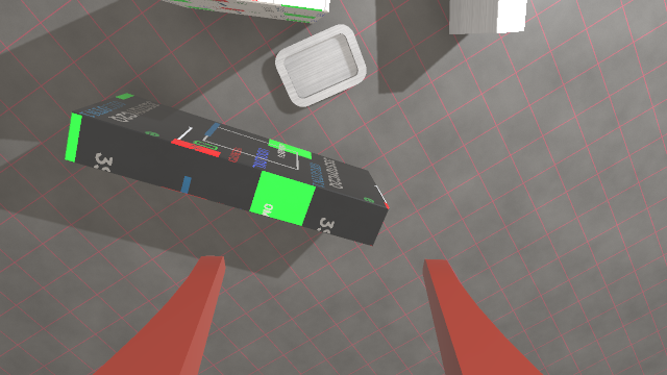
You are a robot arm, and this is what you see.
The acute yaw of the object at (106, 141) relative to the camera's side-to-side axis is 20 deg.
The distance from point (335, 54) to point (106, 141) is 203 millimeters.
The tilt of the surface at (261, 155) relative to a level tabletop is 90 deg.
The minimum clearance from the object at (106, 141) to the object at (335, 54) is 42 millimeters.
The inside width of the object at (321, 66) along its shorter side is 40 millimeters.
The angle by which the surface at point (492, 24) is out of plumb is 2 deg.
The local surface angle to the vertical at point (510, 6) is 90 deg.
